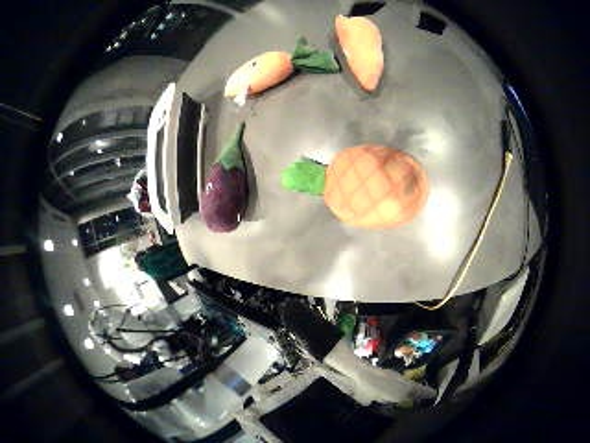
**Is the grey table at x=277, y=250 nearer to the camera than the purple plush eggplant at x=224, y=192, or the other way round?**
The purple plush eggplant is closest.

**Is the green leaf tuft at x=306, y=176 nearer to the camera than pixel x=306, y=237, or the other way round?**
The green leaf tuft at x=306, y=176 is closest.

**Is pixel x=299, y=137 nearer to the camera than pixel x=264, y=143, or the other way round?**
Pixel x=299, y=137 is closest.

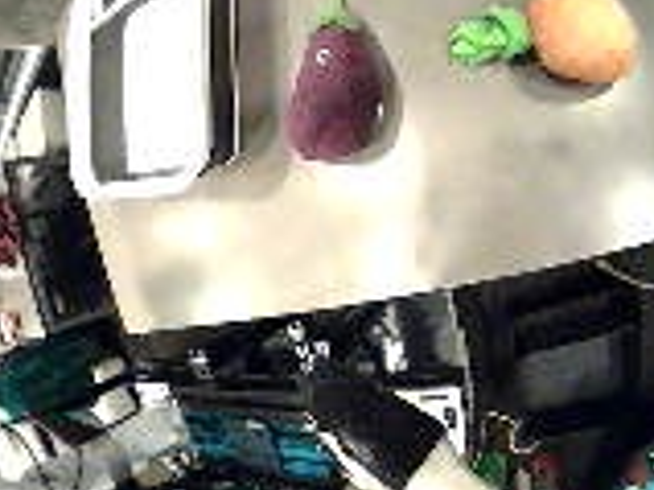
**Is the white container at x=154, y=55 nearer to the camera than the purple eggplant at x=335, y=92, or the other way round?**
The purple eggplant is closest.

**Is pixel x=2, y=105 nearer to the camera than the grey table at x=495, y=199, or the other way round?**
The grey table at x=495, y=199 is closest.

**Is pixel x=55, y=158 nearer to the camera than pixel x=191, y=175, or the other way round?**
Pixel x=191, y=175 is closest.

